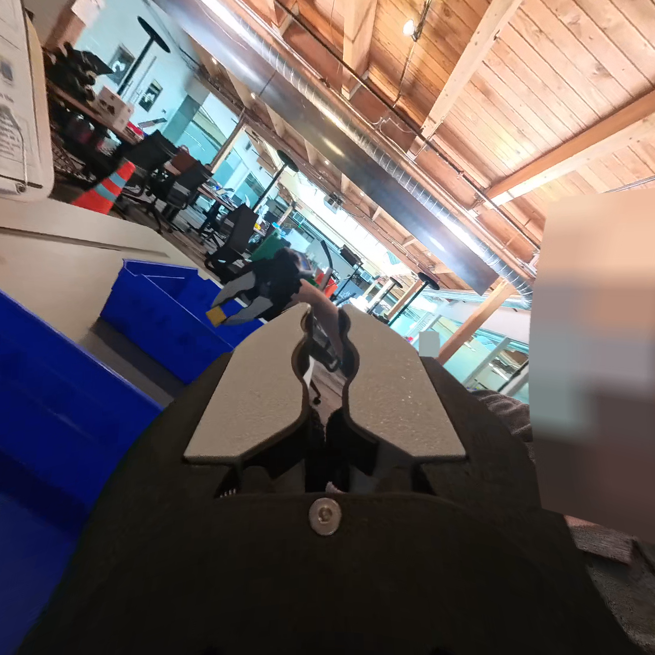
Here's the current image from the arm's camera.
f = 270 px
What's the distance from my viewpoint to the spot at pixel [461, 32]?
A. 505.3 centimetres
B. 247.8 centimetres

B.

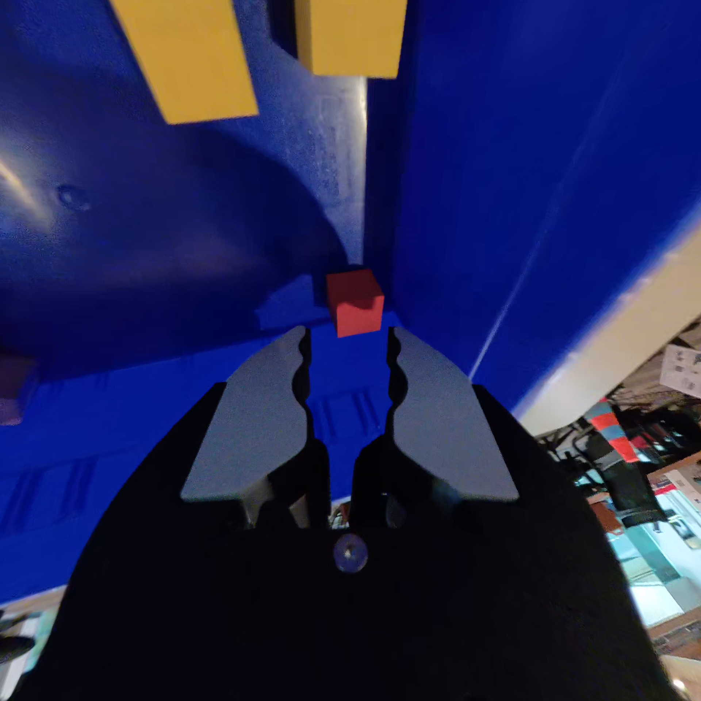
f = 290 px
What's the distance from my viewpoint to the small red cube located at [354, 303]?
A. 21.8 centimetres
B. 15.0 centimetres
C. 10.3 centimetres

B.

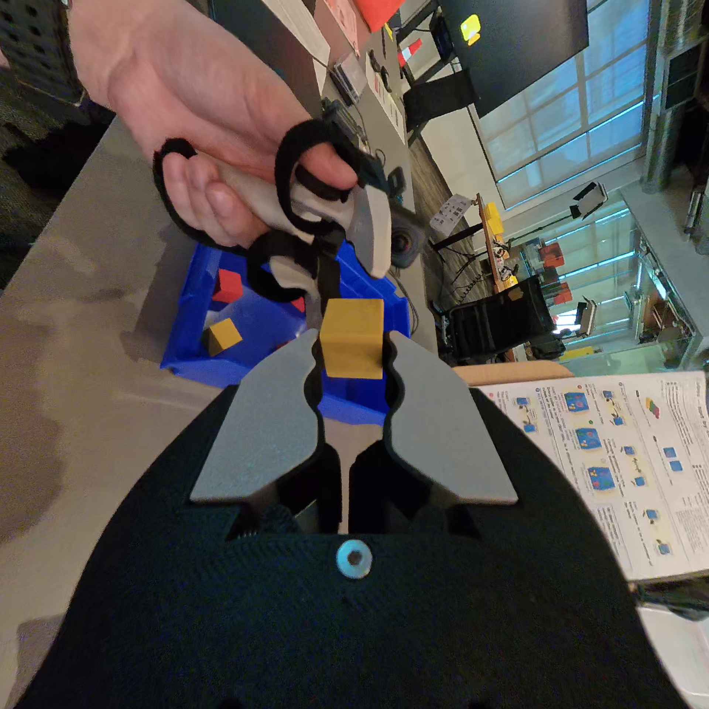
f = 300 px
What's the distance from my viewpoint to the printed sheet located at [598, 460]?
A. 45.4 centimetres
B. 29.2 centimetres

A.

